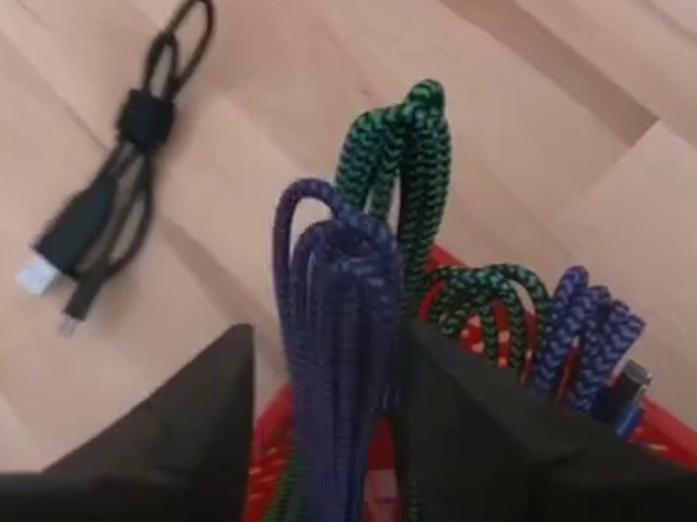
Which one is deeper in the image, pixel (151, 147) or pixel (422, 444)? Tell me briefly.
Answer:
Pixel (151, 147), by depth.
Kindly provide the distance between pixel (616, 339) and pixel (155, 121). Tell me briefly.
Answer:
Somewhere around 16 centimetres.
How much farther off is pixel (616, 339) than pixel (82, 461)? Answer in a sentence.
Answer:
Depth difference is 6 centimetres.
